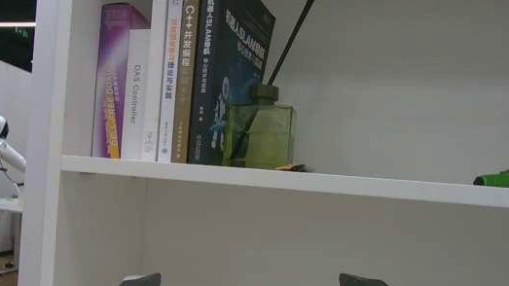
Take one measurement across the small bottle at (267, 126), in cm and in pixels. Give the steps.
True size ≈ 8.8 cm
Opposite edges: (227, 123), (294, 129)
Size in the image = √((294 - 227)² + (129 - 123)²) = 67 px
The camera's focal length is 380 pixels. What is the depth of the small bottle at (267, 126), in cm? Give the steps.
Depth = focal length × true size / size in the image = 380 × 8.8 / 67 = 49.9 cm
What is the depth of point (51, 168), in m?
0.441
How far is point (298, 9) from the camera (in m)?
0.607
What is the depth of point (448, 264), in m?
0.562
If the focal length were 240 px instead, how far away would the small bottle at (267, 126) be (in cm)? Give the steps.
Depth = focal length × true size / size in the image = 240 × 8.8 / 67 = 31.5 cm
